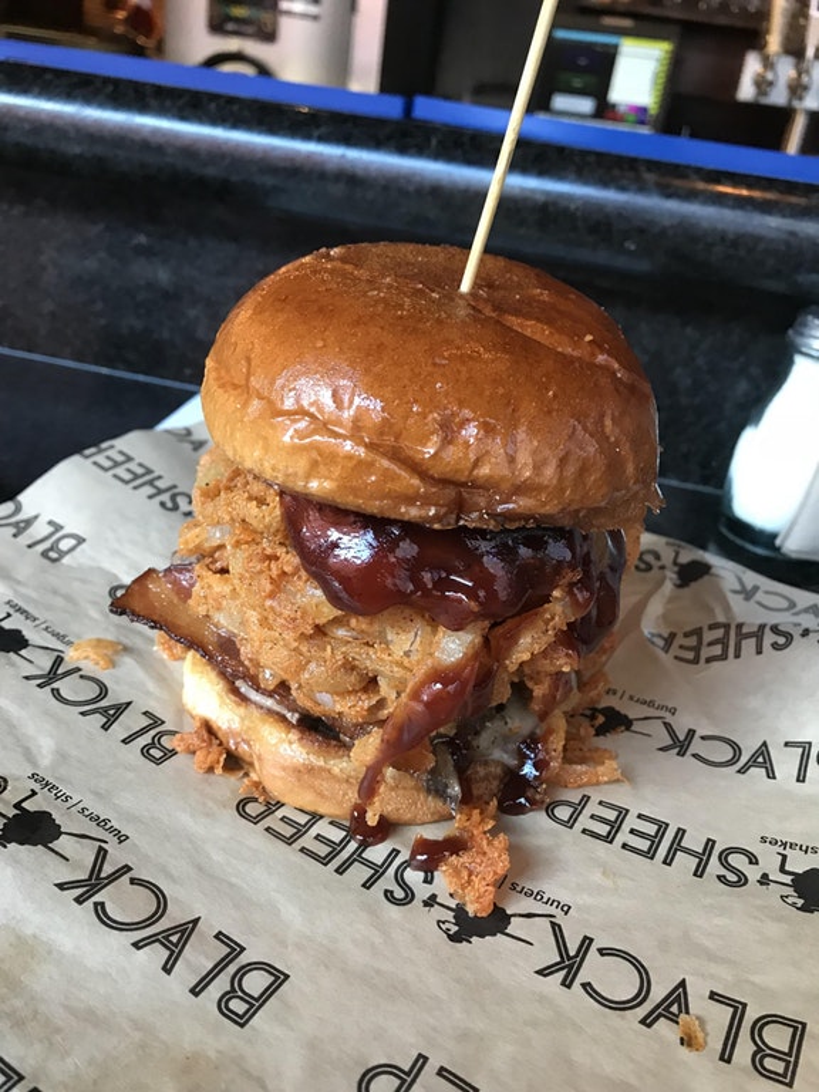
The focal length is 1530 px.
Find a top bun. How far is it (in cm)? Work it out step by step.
Location: (432, 393)
Endpoints: (211, 350), (654, 435)
Size in the image = √((654 − 211)² + (435 − 350)²) = 451 px
Real size ≈ 10.6 cm
Distance = focal length × real size ÷ size in the image = 1530 × 10.6 ÷ 451 = 36.0 cm
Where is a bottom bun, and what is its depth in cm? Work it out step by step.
Location: (296, 755)
Endpoints: (182, 690), (450, 818)
Size in the image = √((450 − 182)² + (818 − 690)²) = 297 px
Real size ≈ 7.7 cm
Distance = focal length × real size ÷ size in the image = 1530 × 7.7 ÷ 297 = 39.7 cm
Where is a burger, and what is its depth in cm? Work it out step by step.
Location: (407, 545)
Endpoints: (373, 841), (441, 249)
Size in the image = √((441 − 373)² + (841 − 249)²) = 596 px
Real size ≈ 14.7 cm
Distance = focal length × real size ÷ size in the image = 1530 × 14.7 ÷ 596 = 37.7 cm
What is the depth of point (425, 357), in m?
0.354
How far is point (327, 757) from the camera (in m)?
0.394
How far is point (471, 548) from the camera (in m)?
0.369
